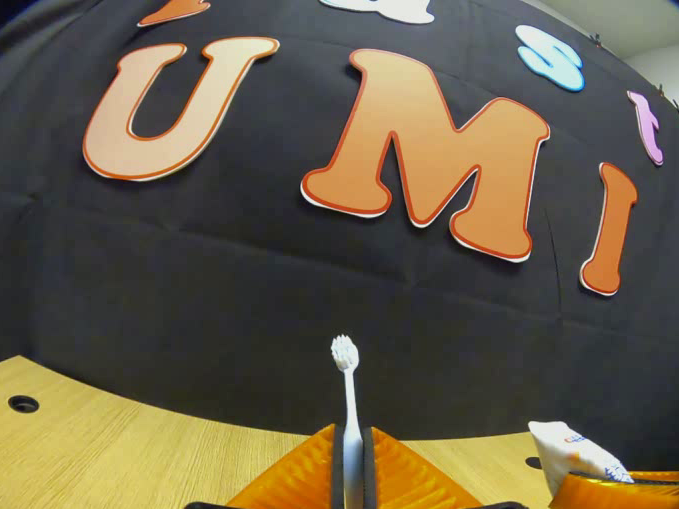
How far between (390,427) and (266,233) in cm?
42.1

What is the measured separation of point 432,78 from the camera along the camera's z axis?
0.464 meters

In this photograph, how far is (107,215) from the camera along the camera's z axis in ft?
1.302

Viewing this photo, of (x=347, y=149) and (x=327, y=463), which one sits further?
(x=347, y=149)

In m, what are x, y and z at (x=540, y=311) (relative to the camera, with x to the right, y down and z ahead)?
(0.373, 0.111, 0.500)

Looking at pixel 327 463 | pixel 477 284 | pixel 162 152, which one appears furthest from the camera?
pixel 477 284

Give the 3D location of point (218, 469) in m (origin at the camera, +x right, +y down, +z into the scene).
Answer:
(-0.165, 0.317, 0.310)

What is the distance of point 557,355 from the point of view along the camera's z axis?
1.690ft

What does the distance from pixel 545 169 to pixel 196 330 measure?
685 mm

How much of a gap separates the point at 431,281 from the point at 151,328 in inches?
17.20

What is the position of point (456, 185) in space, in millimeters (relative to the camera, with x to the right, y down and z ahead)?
(182, -126, 469)

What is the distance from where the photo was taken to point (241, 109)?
422 millimetres

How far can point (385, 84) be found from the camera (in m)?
0.451

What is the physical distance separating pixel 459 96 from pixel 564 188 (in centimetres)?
28.4

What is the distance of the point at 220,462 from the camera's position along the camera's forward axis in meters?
0.327

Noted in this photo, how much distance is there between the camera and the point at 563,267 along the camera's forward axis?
50.1 centimetres

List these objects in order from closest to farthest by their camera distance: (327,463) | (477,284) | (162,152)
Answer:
(327,463)
(162,152)
(477,284)

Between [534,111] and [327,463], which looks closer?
[327,463]

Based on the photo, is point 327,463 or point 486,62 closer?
point 327,463

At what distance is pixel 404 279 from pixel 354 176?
18.6 cm

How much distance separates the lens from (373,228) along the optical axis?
1.494 ft

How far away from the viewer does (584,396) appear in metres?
0.542

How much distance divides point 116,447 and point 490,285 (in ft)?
2.097
